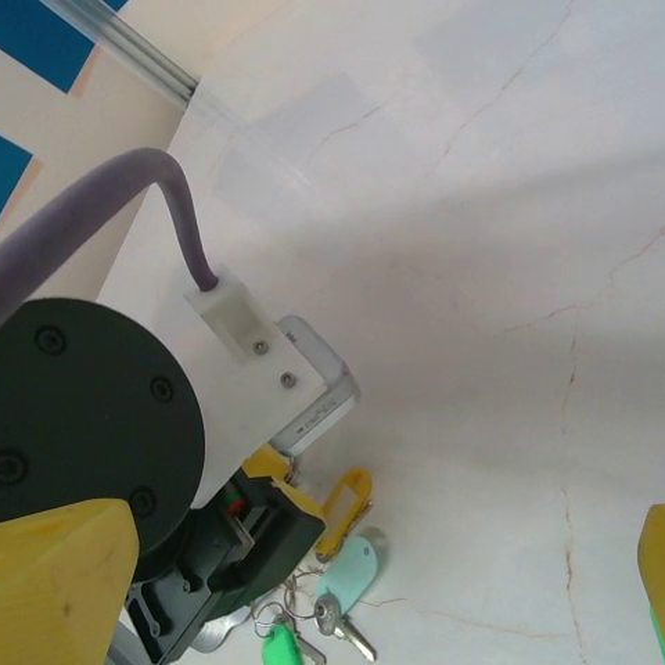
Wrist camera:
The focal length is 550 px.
If the gripper moves 6cm forward, will its fingertips undershoot the silver key at column 331, row 622? Answer in JSON.
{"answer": true}

gripper needs to back off from the silver key at column 331, row 622 — up or down in the frame? Answer in JSON.
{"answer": "up"}

Which lateral side of the green tag at column 276, row 644, as seen in the photo, are the fingertips on? Answer in JSON.
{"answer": "right"}

Tell me: which way should the gripper move sideways to avoid the silver key at column 331, row 622, left or right? Answer in JSON.
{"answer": "right"}

